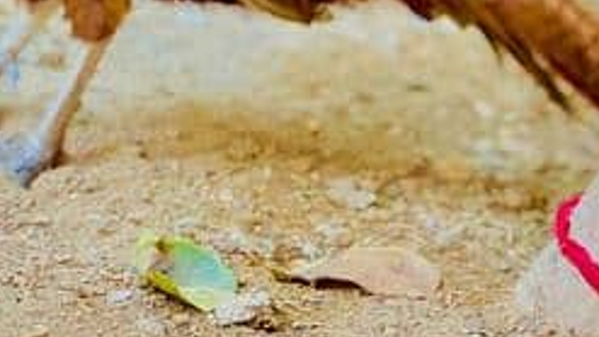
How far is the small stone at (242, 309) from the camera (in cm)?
244.7
